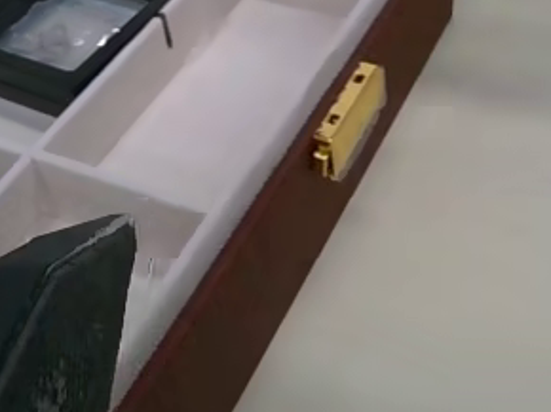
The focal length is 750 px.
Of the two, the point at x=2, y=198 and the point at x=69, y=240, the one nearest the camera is the point at x=69, y=240.
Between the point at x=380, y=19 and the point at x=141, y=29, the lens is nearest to the point at x=380, y=19.
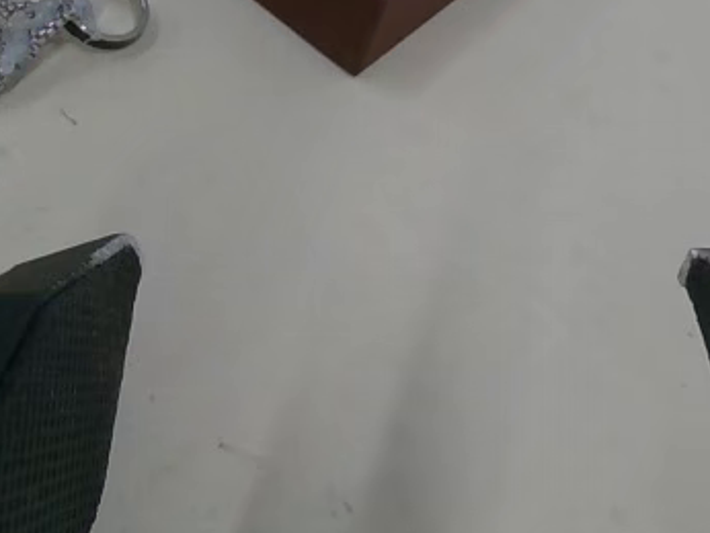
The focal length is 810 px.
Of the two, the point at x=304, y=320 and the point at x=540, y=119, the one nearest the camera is the point at x=304, y=320.
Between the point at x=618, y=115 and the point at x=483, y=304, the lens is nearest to the point at x=483, y=304.
